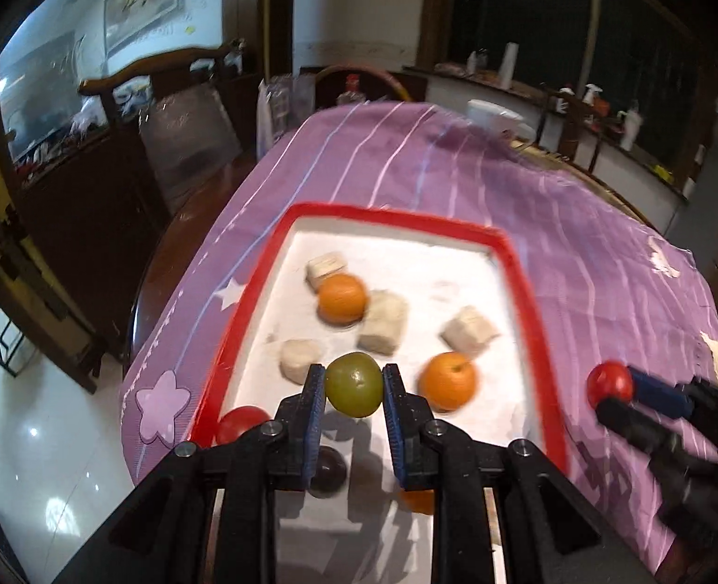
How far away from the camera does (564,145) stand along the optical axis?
103.6cm

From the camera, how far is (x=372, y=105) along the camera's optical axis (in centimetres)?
35.6

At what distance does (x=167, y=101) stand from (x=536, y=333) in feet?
2.218

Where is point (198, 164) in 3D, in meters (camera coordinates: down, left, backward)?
(-0.293, 0.363, -0.535)

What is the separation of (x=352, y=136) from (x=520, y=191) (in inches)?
10.54

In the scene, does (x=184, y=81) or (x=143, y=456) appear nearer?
(x=143, y=456)

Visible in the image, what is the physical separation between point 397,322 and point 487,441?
0.097 m

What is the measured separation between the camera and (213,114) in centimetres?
51.8

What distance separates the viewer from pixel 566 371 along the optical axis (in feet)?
0.590

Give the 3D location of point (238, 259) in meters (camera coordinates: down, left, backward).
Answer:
(-0.029, 0.108, -0.239)

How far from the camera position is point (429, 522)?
116mm

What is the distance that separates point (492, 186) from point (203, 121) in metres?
0.597

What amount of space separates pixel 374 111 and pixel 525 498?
0.436 metres

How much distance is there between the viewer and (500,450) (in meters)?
0.069

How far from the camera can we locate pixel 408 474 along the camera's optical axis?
63mm

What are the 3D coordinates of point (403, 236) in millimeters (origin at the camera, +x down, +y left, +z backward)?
(-52, -42, -262)

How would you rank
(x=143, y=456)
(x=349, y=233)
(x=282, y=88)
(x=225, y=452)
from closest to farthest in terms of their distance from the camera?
1. (x=225, y=452)
2. (x=143, y=456)
3. (x=349, y=233)
4. (x=282, y=88)

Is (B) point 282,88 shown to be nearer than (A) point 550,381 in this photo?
No

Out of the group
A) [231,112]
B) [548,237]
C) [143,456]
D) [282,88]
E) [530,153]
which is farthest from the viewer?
[231,112]

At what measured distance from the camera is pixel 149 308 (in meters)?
0.233

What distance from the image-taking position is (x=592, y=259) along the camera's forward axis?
0.917 ft

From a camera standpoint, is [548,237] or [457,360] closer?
[457,360]

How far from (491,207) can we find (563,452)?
0.927ft
